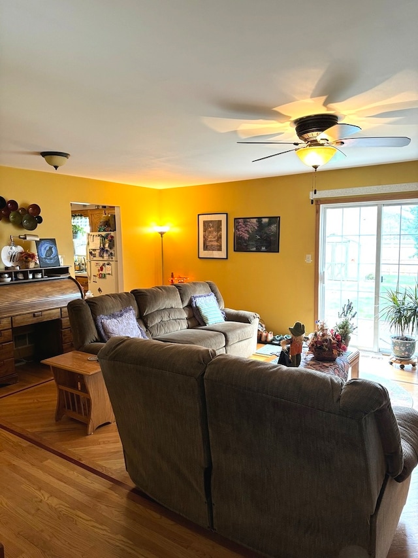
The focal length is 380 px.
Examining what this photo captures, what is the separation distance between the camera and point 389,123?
306 cm

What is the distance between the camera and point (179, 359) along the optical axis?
1741 mm

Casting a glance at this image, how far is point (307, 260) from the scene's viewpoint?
530 cm

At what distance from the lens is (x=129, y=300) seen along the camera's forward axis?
4.09m

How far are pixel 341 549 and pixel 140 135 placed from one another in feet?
10.2

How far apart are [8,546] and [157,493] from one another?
0.76 metres

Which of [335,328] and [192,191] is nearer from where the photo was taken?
[335,328]

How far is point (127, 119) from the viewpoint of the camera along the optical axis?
9.30 ft

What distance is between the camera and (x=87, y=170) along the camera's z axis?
486cm

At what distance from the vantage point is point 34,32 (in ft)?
5.46

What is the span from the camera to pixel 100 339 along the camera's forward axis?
3.56 m

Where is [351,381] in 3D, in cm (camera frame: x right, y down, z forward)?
(53, 38, 140)

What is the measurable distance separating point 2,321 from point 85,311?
1.07 metres

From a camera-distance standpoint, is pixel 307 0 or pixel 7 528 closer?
pixel 307 0

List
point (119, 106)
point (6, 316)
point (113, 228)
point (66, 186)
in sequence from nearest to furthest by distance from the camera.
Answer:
point (119, 106) < point (6, 316) < point (66, 186) < point (113, 228)

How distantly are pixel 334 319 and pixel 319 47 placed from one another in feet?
13.4

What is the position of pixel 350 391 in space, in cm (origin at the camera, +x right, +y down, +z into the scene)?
(51, 40, 134)

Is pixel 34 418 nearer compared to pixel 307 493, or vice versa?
pixel 307 493

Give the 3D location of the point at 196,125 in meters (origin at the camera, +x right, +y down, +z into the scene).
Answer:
(-0.10, -1.21, 2.97)

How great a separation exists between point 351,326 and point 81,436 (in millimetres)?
2650

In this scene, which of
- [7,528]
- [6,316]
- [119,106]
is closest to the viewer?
[7,528]

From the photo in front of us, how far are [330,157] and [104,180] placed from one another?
3.82 metres

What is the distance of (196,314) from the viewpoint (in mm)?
4824
